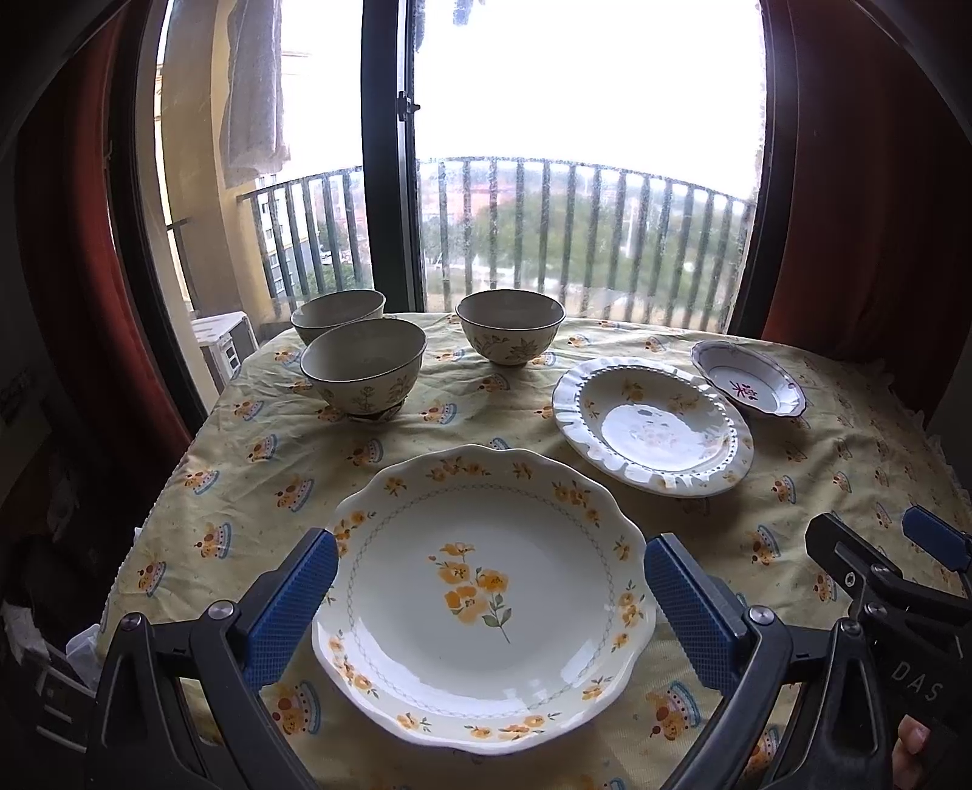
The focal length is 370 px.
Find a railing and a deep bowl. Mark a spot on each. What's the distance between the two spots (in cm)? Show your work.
Railing: at (615, 242), depth: about 67.7 cm
Deep bowl: at (528, 333), depth: about 38.1 cm
Offset in the image plane: about 35.7 cm
Depth offset = 67.7 - 38.1 = 29.6 cm
Distance = sqrt(offset in the image plane^2 + depth offset^2) = sqrt(35.7^2 + 29.6^2) = 46.4 cm
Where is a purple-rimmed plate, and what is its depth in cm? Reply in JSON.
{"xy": [744, 374], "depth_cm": 44.8}
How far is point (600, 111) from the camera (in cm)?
49.8
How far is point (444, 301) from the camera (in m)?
0.78
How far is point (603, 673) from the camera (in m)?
0.17
